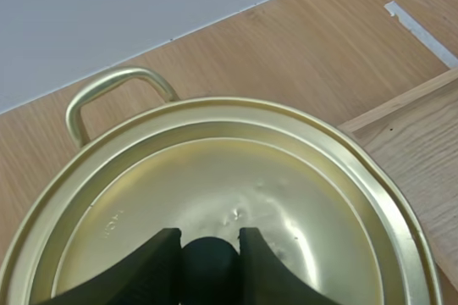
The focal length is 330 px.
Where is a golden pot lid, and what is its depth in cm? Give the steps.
Pixel: (206, 166)
Edges: (39, 199), (426, 241)
Span in pixels = sqrt((426 - 39)**2 + (241 - 199)**2) = 389 px
Physical span ~ 16.6 cm
Distance from the camera = focal length * physical span / span in pixels = 330 * 16.6 / 389 = 14.1 cm
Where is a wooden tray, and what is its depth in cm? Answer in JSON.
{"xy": [439, 138], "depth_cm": 22.3}
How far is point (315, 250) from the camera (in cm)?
13.2
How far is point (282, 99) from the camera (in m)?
0.25
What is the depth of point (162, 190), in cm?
15.0
